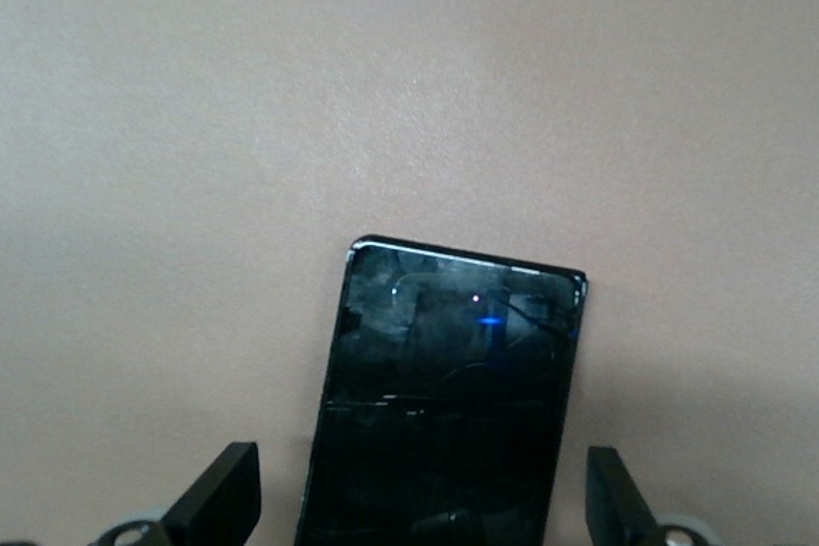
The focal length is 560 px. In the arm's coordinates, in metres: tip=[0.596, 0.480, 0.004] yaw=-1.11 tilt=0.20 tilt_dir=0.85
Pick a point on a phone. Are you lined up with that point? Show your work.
Phone: pixel (440, 421)
Spot straight below the gripper: (428, 459)
Gap right in the picture: about 0.004 m
Gap up in the picture: about 0.012 m
Picture right, in the arm's axes = (cos(yaw), sin(yaw)) = (cos(-1.11), sin(-1.11)) = (0.445, -0.896)
Picture up, in the arm's axes = (-sin(yaw), cos(yaw)) = (0.896, 0.445)
Move = gap right * picture right + gap up * picture up = 0.004 * (0.445, -0.896) + 0.012 * (0.896, 0.445) = (0.013, 0.002) m
Goal = tip + move = (0.596, 0.480) + (0.013, 0.002) = (0.609, 0.482) m
Length of the move = sqrt(0.013^2 + 0.002^2) = 0.013 m
Lined up (within 0.02 m)? 0.013 < 0.02, so yes
